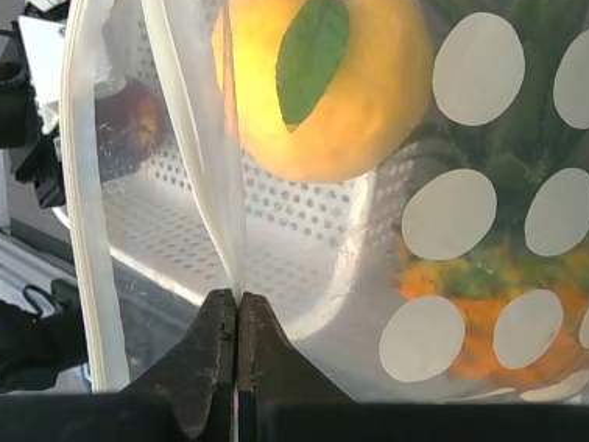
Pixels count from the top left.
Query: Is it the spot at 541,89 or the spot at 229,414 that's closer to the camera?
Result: spot at 229,414
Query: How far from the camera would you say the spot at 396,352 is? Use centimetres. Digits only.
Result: 20.8
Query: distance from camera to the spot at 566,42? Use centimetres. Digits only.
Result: 19.3
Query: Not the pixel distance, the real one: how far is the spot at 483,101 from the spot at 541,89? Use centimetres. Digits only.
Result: 2.2
